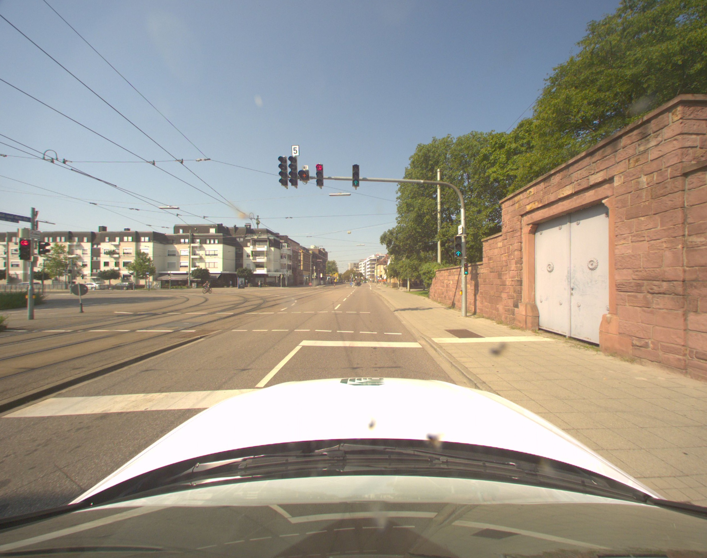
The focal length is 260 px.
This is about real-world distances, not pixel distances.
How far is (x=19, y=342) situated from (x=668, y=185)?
14171 millimetres

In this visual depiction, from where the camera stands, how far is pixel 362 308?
1428 cm

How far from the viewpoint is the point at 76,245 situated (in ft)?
192

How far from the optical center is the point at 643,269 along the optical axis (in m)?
4.20

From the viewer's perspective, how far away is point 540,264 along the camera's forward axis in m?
7.15

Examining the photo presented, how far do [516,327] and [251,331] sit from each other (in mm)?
7777

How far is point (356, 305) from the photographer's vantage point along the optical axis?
1659 centimetres

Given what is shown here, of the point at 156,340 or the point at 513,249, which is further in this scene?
the point at 513,249

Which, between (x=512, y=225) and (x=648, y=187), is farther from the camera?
(x=512, y=225)

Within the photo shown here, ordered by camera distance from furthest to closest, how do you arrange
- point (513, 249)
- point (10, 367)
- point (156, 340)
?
point (513, 249), point (156, 340), point (10, 367)

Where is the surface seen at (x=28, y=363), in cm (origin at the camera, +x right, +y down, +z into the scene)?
(-643, 166, 516)

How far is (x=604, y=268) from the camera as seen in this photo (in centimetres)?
516

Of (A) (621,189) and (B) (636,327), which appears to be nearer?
(B) (636,327)

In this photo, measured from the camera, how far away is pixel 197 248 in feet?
202

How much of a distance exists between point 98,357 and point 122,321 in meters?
6.92

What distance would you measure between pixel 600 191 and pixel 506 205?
3.30m

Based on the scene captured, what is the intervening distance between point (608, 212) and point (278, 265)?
7159cm

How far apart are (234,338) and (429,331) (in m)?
5.42

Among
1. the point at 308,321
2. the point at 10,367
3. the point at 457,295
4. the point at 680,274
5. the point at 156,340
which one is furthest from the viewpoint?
the point at 457,295

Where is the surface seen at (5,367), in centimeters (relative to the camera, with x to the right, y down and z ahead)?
(-660, 167, 495)

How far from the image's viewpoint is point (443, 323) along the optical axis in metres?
9.15

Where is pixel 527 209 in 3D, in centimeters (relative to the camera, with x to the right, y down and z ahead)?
(460, -184, 721)

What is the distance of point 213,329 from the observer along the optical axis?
8.68 m
